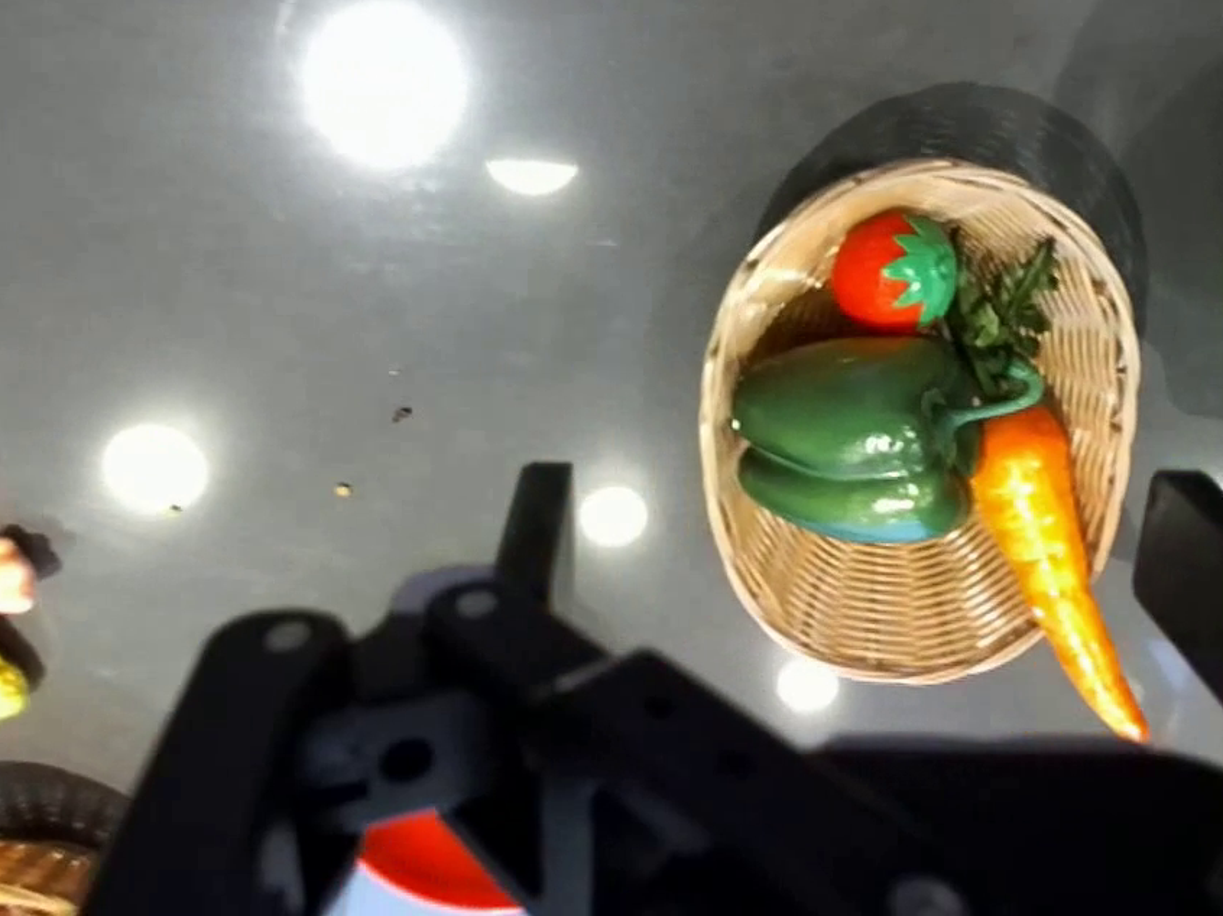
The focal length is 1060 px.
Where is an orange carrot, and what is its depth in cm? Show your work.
Location: (1022, 477)
Edge pixels: (1006, 416), (1085, 702)
Size in the image = sqrt((1085 - 1006)^2 + (702 - 416)^2) = 297 px
True size ≈ 11.7 cm
Depth = focal length * true size / size in the image = 1060 * 11.7 / 297 = 41.8 cm
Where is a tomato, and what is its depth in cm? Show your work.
Location: (894, 263)
Edge pixels: (838, 256), (955, 287)
Size in the image = sqrt((955 - 838)^2 + (287 - 256)^2) = 121 px
True size ≈ 4.3 cm
Depth = focal length * true size / size in the image = 1060 * 4.3 / 121 = 37.7 cm
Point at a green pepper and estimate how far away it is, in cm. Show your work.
Location: (856, 412)
Edge pixels: (886, 337), (886, 542)
Size in the image = 542 - 337 = 205 px
True size ≈ 7.2 cm
Depth = focal length * true size / size in the image = 1060 * 7.2 / 205 = 37.2 cm
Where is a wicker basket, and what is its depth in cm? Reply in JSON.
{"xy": [894, 610], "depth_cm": 46.6}
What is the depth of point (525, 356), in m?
0.440
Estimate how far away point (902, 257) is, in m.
0.369
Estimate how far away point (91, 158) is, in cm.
39.7
